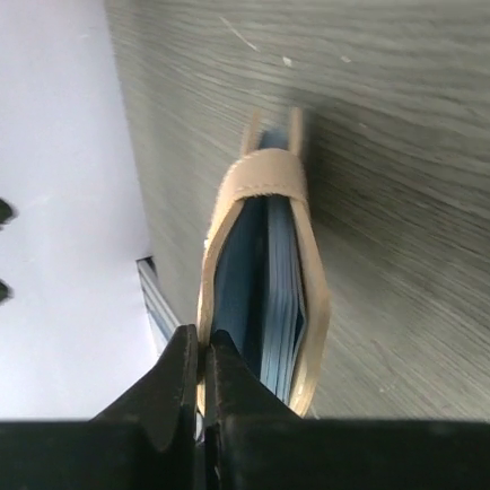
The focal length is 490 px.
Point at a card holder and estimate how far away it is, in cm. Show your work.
Position in the image: (264, 294)
Endpoints: (205, 251), (320, 264)
Apparent span = √((320 - 205)² + (264 - 251)²) = 116 px
Real span ≈ 3.2 cm
Distance = focal length · real span / apparent span = 490 · 3.2 / 116 = 13.5 cm
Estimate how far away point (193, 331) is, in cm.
13.8
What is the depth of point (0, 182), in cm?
53.7
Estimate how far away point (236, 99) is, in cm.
24.1
